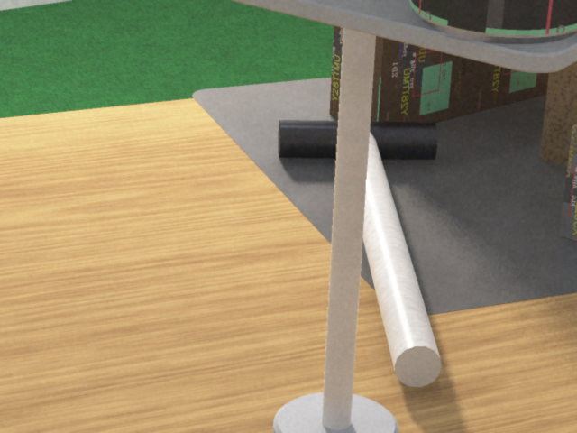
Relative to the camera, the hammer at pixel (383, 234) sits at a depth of 96.1 centimeters.
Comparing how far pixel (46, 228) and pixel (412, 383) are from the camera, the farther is pixel (46, 228).
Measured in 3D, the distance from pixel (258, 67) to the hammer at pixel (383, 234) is 259.1 centimeters.
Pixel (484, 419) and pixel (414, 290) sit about 10.4 centimeters from each other.
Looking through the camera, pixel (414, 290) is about 89.8 centimeters away.
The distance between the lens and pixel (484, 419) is 82.0 centimeters.
